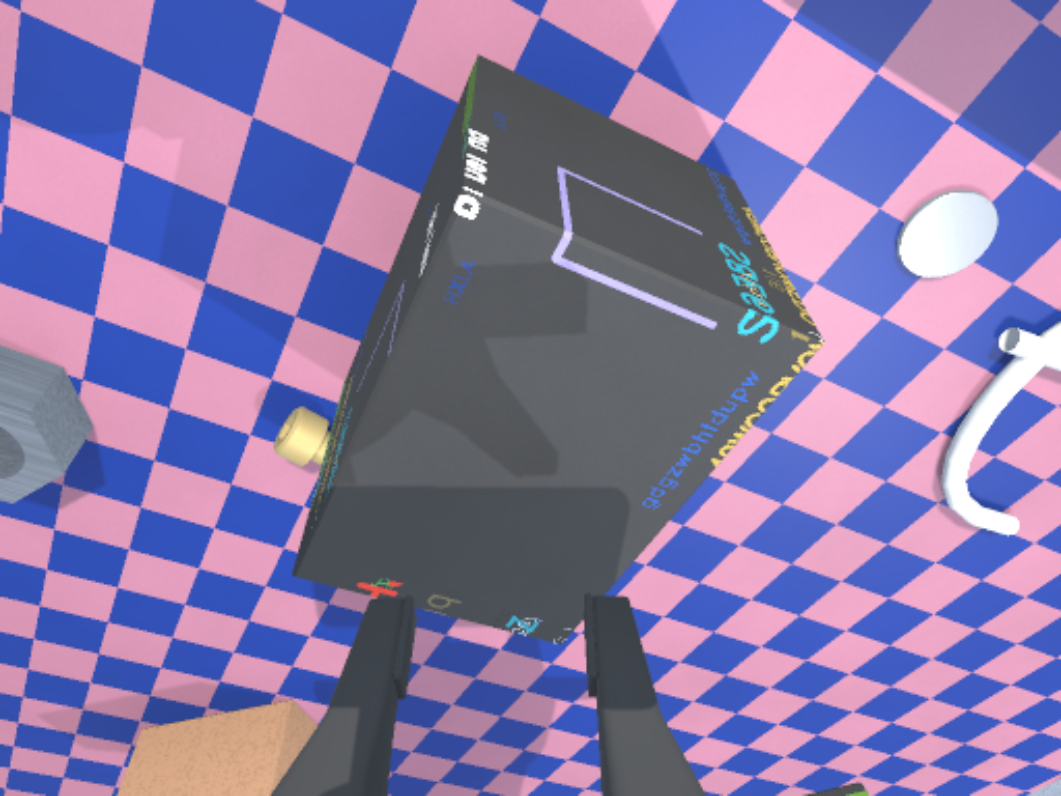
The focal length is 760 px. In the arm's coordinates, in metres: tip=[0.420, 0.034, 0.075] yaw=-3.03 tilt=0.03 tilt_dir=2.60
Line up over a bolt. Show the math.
Bolt: at (303, 438)
Spot straight below the gripper: (500, 514)
Gap right in the picture ~ -0.057 m
Gap up in the picture ~ -0.027 m, ignoring height (the point only appears above the landing spot because of the viewpoint)
Picture right, in the arm's axes = (cos(yaw), sin(yaw)) = (cos(-3.03), sin(-3.03)) = (-0.994, -0.111)
Picture up, in the arm's axes = (-sin(yaw), cos(yaw)) = (0.111, -0.994)
Move = gap right * picture right + gap up * picture up = -0.057 * (-0.994, -0.111) + (-0.027) * (0.111, -0.994) = (0.054, 0.033) m
Goal = tip + move = (0.420, 0.034) + (0.054, 0.033) = (0.474, 0.067) m
Distance to move = sqrt(0.054**2 + 0.033**2) = 0.063 m
Lined up already (within 0.02 m)? 0.063 >= 0.02, so no
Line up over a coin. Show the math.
Coin: at (948, 233)
Spot straight below the gripper: (500, 514)
Gap right in the picture ~ 0.112 m
Gap up in the picture ~ 0.025 m
Picture right, in the arm's axes = (cos(yaw), sin(yaw)) = (cos(-3.03), sin(-3.03)) = (-0.994, -0.111)
Picture up, in the arm's axes = (-sin(yaw), cos(yaw)) = (0.111, -0.994)
Move = gap right * picture right + gap up * picture up = 0.112 * (-0.994, -0.111) + 0.025 * (0.111, -0.994) = (-0.109, -0.037) m
Goal = tip + move = (0.420, 0.034) + (-0.109, -0.037) = (0.311, -0.003) m
Distance to move = sqrt((-0.109)**2 + (-0.037)**2) = 0.115 m
Lined up already (within 0.02 m)? 0.115 >= 0.02, so no
